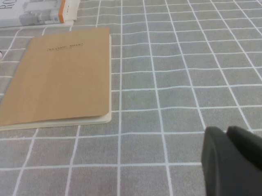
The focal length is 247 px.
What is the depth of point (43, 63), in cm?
37.9
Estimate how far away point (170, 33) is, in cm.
44.1
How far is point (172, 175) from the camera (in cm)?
23.9
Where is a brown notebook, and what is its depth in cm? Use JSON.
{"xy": [61, 77], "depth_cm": 34.6}
